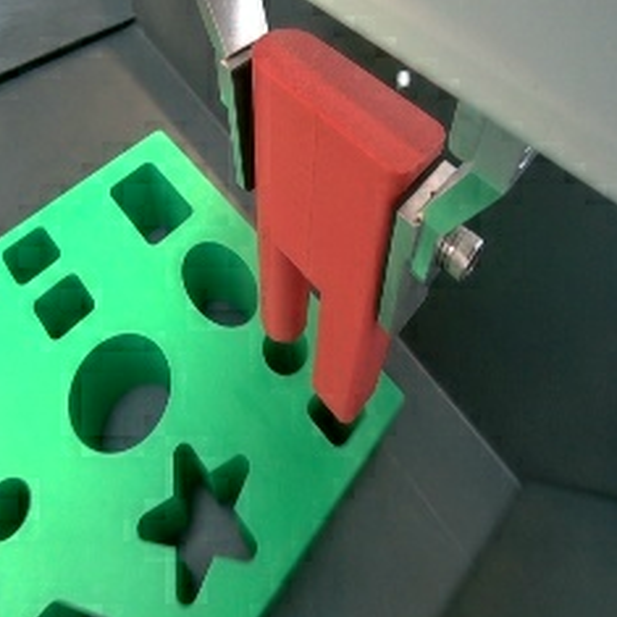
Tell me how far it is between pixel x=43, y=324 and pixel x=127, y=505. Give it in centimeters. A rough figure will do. about 10cm
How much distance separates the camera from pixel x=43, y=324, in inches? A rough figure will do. about 9in
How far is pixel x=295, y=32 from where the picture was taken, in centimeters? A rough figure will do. about 13cm
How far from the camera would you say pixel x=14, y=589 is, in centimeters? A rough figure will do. about 18cm
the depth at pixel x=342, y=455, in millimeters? about 215mm
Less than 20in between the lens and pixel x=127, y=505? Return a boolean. true
